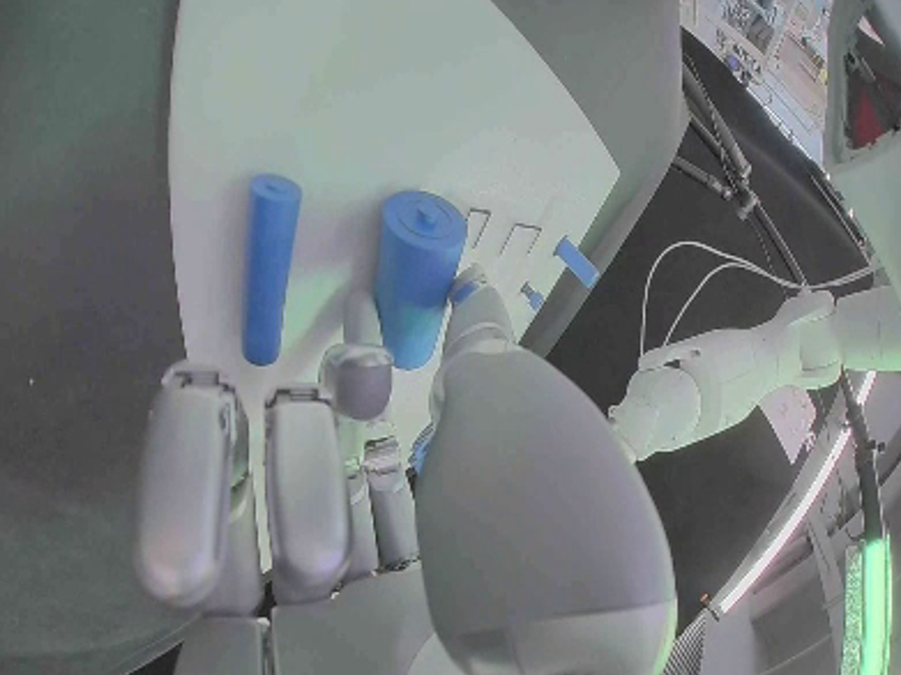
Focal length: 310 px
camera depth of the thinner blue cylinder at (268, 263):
76 mm
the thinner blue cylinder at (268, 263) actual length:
49 mm
